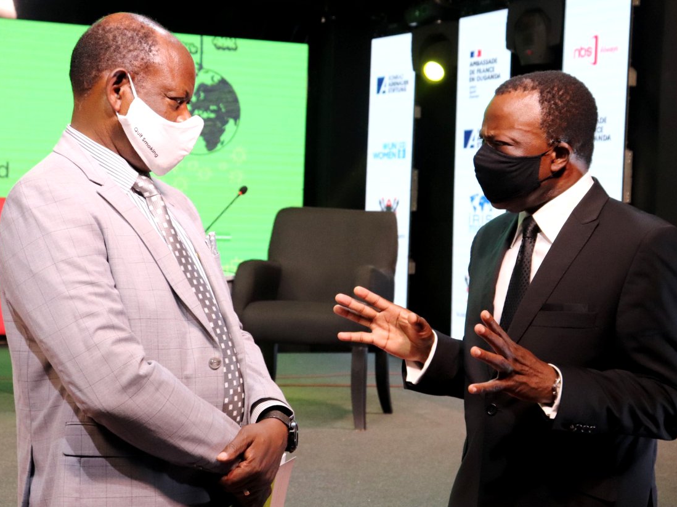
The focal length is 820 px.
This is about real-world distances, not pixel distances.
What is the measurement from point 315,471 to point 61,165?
237cm

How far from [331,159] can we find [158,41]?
599cm

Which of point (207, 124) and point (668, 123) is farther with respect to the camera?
point (207, 124)

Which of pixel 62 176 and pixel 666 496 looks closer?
pixel 62 176

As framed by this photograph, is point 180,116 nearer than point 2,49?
Yes

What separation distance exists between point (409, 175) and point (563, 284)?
17.9 feet

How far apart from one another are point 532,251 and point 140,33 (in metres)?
0.85

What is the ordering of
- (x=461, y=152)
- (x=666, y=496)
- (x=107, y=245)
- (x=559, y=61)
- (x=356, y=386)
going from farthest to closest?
(x=461, y=152)
(x=559, y=61)
(x=356, y=386)
(x=666, y=496)
(x=107, y=245)

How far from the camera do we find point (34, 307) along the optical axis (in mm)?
1269

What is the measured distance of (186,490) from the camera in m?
1.40

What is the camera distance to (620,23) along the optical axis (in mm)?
4955

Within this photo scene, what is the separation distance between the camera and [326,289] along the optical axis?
502 centimetres

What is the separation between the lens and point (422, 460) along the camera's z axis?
371cm

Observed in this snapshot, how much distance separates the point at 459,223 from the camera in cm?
648

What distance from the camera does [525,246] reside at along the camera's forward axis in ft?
5.36

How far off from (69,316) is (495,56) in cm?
538

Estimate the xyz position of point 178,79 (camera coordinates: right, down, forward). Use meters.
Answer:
(-0.29, -0.32, 1.50)

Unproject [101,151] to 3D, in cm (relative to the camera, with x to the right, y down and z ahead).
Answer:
(-42, -18, 147)

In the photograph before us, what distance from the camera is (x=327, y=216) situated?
5.17 m

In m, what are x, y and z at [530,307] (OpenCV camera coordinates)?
(0.36, 0.10, 1.52)

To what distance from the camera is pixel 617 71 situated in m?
4.96

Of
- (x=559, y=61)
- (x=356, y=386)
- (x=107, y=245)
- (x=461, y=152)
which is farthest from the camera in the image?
(x=461, y=152)

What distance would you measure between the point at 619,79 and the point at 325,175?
3.18 meters
